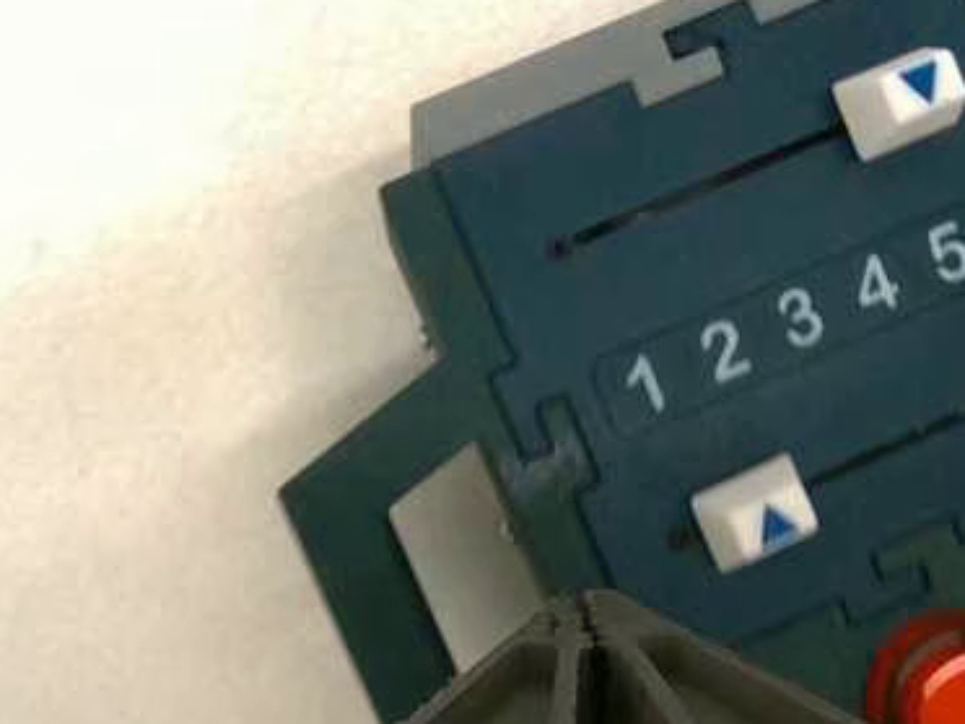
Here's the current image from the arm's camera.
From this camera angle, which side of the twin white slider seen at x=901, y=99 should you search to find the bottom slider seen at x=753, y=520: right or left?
left
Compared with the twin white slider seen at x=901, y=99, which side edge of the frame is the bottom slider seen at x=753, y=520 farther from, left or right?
right
